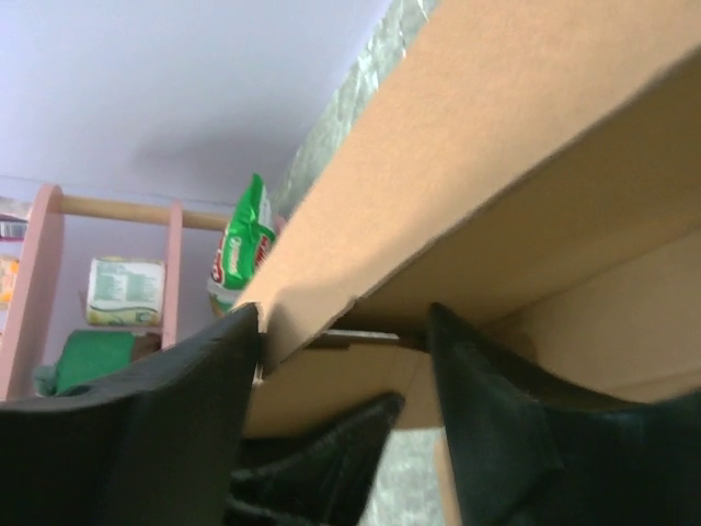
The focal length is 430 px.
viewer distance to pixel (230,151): 76.0 centimeters
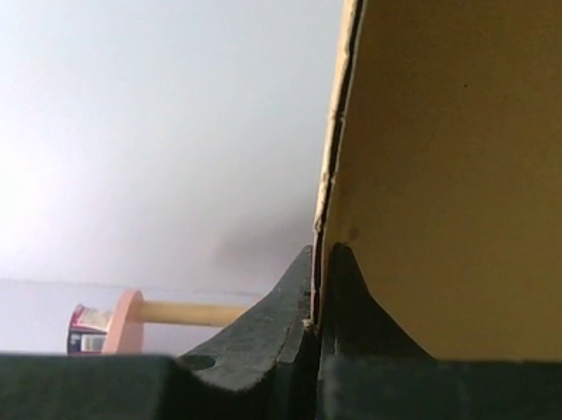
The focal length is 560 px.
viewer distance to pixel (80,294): 93.8 centimeters
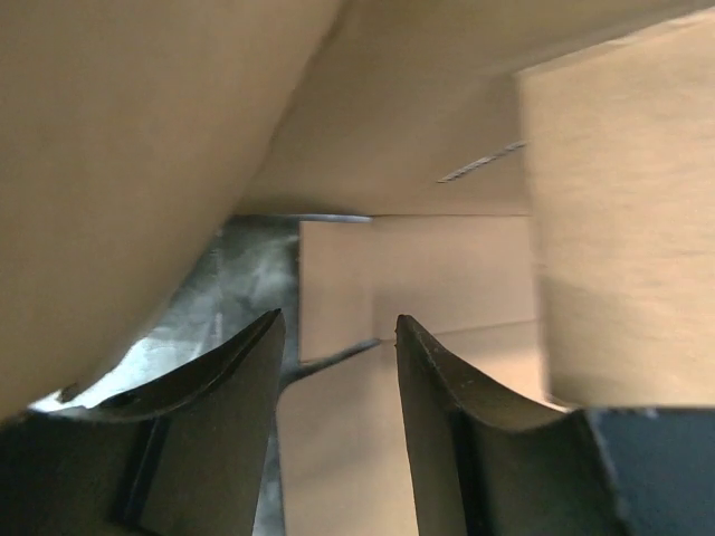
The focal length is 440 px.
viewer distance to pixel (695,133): 6.4 centimeters
